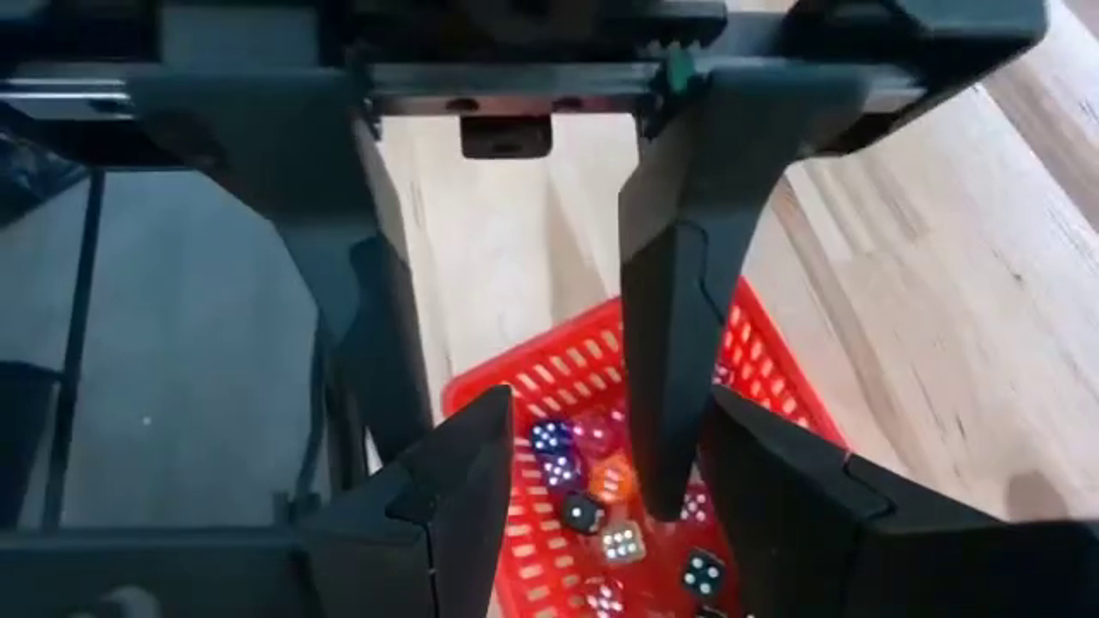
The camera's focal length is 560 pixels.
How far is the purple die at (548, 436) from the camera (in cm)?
23.4
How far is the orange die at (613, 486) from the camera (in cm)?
21.2
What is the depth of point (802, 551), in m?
0.068
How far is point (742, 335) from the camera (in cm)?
19.1
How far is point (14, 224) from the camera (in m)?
1.928
